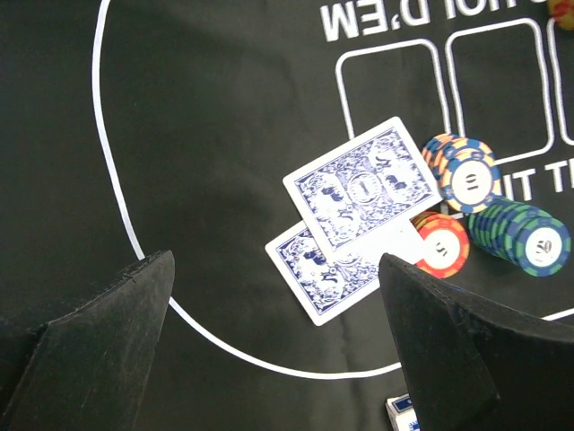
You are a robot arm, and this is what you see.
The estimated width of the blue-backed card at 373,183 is 6 centimeters.
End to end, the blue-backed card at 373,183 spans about 9 centimeters.
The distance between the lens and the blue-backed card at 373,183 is 23 centimeters.
